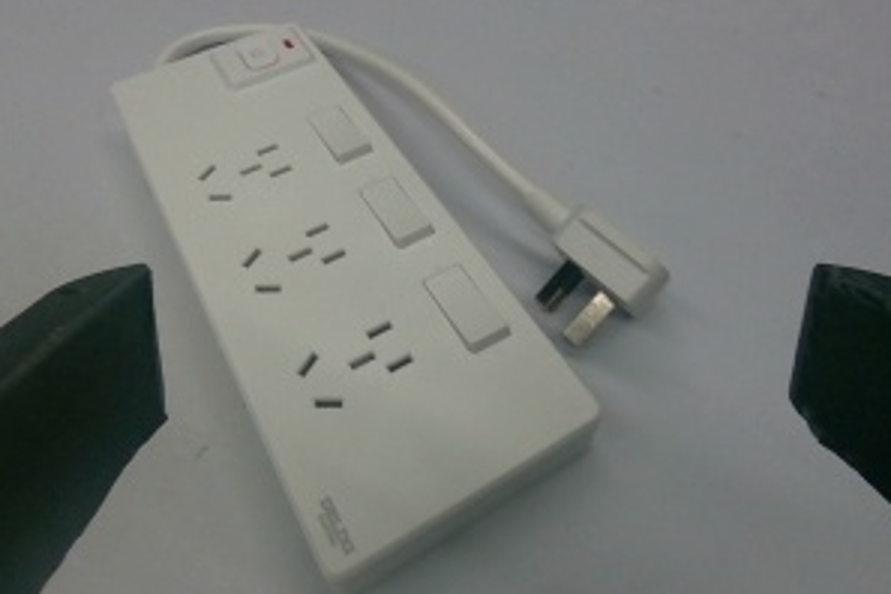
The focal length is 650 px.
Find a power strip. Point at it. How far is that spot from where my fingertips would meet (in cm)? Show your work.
Where the fingertips would meet: pixel (464, 283), depth ≈ 11.2 cm
Power strip: pixel (421, 403), depth ≈ 17.9 cm
Ahead = object depth - fingertip depth = 17.9 - 11.2 = 6.7 cm
Right of the fingertips ≈ -0.6 cm
Down from the fingertips ≈ 3.7 cm
Straight-line distance = sqrt(ahead^2 + right^2 + down^2) = sqrt(6.7^2 + (-0.6)^2 + 3.7^2) = 7.7 cm
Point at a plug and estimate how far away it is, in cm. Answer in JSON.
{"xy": [607, 259], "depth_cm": 20.3}
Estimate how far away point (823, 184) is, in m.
0.26
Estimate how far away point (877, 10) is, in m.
0.32
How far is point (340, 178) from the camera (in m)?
0.23
